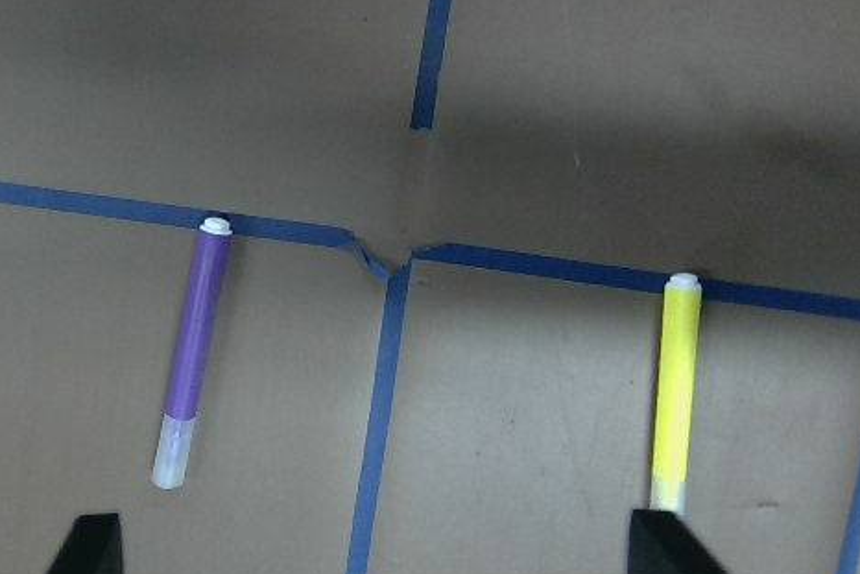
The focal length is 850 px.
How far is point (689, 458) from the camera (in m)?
0.412
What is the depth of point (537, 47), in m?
0.391
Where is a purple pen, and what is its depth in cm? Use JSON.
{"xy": [211, 251], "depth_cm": 39.9}
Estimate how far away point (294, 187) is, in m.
0.403
